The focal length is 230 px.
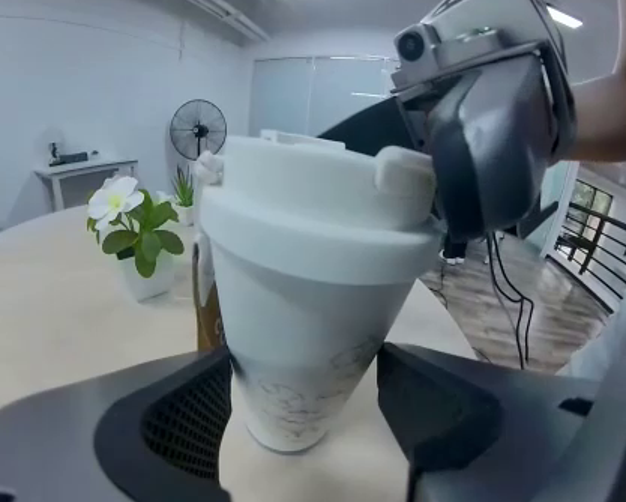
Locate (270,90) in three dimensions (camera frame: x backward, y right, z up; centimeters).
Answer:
(-326.8, -69.5, 269.8)

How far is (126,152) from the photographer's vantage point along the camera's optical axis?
1.961 metres

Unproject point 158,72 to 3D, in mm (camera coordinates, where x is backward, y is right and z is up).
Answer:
(-1942, -1869, 2151)

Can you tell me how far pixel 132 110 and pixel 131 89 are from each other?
243 mm

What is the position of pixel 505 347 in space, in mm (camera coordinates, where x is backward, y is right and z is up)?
(-1212, 1291, -664)

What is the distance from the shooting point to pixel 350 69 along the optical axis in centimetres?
282.4

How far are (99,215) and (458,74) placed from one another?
0.306 m

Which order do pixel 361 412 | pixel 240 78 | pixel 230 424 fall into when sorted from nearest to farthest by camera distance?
pixel 230 424 → pixel 361 412 → pixel 240 78

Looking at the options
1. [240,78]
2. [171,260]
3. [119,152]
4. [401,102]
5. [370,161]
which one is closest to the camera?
[370,161]

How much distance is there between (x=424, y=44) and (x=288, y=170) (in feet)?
0.416

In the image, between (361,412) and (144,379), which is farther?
(361,412)

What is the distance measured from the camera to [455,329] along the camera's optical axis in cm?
26.6

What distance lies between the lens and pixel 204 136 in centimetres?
256.8

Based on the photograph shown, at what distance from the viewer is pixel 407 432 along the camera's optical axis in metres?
0.067

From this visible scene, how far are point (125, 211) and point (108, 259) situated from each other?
0.700 feet

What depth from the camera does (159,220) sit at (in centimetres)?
21.5

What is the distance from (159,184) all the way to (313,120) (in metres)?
2.449

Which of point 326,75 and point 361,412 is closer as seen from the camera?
point 361,412

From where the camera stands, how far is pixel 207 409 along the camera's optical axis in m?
0.064

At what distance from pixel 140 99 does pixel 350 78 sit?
9.463ft

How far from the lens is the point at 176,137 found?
2.390m

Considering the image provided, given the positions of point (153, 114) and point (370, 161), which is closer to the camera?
point (370, 161)

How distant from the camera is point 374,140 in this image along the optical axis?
12.3 centimetres
